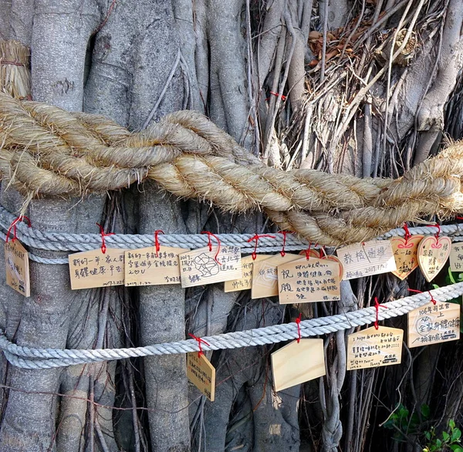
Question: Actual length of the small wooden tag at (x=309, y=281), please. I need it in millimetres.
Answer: about 95 millimeters

